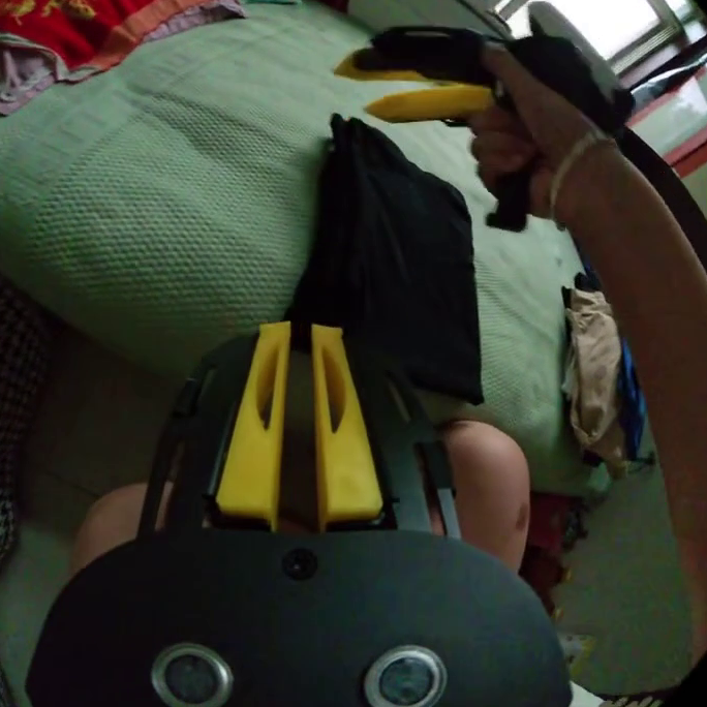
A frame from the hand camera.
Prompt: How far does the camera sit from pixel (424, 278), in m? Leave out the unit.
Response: 0.406

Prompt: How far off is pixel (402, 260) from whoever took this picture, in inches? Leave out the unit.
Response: 15.1

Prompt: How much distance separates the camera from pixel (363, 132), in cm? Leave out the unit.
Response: 39.4

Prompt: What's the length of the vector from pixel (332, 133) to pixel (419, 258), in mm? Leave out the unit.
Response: 238

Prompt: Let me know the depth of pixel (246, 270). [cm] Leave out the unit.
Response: 27.8

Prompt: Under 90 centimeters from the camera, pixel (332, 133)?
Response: yes

